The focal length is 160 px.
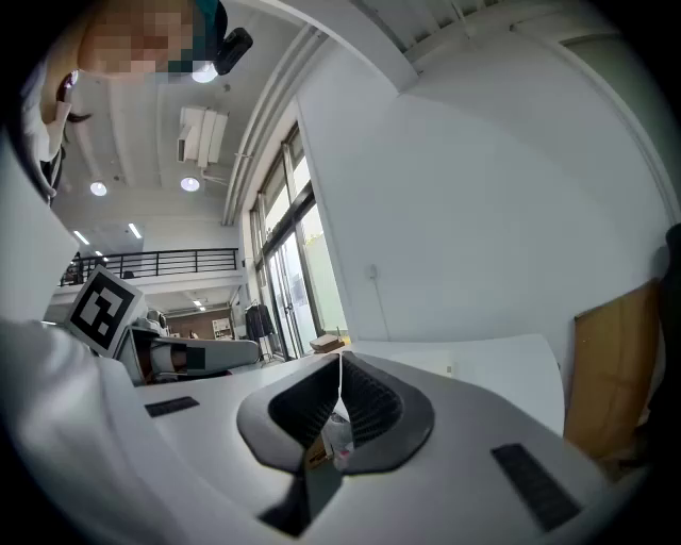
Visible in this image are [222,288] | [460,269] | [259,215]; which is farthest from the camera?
[222,288]

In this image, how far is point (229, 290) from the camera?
5.010 m

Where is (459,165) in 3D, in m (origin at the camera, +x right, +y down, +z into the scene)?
(0.647, -0.580, 0.654)

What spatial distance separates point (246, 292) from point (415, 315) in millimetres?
4692

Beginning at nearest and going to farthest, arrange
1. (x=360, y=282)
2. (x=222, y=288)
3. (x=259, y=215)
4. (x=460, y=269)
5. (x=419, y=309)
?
1. (x=460, y=269)
2. (x=419, y=309)
3. (x=360, y=282)
4. (x=259, y=215)
5. (x=222, y=288)

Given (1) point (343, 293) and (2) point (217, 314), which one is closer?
(1) point (343, 293)

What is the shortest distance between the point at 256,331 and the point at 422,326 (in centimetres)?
326.2

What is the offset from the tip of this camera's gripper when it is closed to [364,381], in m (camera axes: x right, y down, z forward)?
(0.022, 0.011, -0.024)

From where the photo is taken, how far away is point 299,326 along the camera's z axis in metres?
2.626

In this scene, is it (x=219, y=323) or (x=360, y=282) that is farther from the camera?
(x=219, y=323)

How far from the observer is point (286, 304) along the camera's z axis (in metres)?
2.817

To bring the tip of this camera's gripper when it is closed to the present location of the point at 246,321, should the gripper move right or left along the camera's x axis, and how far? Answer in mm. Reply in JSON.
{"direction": "left", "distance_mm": 2053}

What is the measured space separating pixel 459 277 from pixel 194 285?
6.003 m

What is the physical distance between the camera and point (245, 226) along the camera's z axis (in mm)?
4433

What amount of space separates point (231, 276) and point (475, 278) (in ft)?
19.067

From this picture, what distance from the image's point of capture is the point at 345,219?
4.256 feet

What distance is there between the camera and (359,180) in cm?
116.0

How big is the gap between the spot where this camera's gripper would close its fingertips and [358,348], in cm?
104.8

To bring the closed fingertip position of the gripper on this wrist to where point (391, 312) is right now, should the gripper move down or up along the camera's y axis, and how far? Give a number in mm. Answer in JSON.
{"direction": "down", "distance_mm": 216}

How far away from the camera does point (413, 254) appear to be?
2.971ft

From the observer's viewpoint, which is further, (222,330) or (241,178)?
(222,330)

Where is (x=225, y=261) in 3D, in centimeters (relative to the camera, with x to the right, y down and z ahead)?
(-379.6, -37.0, 466.8)

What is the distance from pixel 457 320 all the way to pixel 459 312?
4.9 centimetres

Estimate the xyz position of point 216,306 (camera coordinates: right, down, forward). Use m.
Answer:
(-4.603, 1.257, 5.093)

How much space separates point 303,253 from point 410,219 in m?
1.745

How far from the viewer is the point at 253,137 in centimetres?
272.0

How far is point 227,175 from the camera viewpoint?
3.785 m
